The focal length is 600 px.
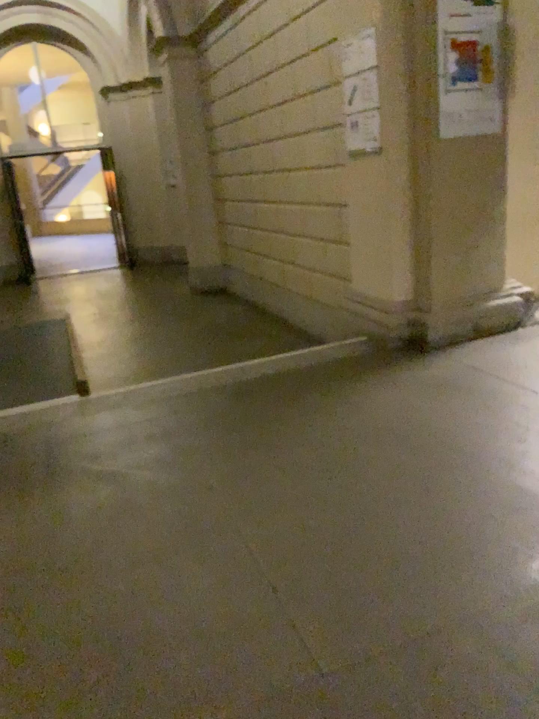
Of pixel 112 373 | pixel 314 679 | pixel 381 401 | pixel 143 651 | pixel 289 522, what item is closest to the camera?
pixel 314 679

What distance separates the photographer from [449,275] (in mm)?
3676

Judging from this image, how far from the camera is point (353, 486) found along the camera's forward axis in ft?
7.26

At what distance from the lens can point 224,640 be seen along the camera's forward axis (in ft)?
5.09

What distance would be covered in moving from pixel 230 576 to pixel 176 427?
3.87ft

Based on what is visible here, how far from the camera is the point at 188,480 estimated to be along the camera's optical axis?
238 cm

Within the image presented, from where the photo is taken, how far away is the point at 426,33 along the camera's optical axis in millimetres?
3357

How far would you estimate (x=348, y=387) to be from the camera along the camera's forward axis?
10.3 feet

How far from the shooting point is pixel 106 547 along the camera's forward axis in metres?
2.00

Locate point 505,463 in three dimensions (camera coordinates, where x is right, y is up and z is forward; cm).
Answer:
(89, -42, 226)

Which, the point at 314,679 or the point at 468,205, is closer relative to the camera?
the point at 314,679

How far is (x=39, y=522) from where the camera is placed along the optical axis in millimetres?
2193

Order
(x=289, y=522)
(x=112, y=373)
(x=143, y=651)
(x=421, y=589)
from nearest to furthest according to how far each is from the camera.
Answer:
(x=143, y=651), (x=421, y=589), (x=289, y=522), (x=112, y=373)

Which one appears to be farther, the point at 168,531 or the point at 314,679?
the point at 168,531

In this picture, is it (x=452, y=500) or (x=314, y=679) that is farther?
(x=452, y=500)

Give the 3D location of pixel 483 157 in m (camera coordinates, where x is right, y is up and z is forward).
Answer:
(1.27, 1.15, 3.56)

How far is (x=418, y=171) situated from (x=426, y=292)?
2.35ft

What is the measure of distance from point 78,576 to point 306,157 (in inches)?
154

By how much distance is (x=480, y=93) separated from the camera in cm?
343

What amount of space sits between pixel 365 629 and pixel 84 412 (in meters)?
2.05

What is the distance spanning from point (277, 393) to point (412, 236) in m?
1.33

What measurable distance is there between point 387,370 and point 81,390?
1893mm

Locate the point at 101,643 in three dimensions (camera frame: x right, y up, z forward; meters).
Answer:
(-0.44, -0.77, 1.59)
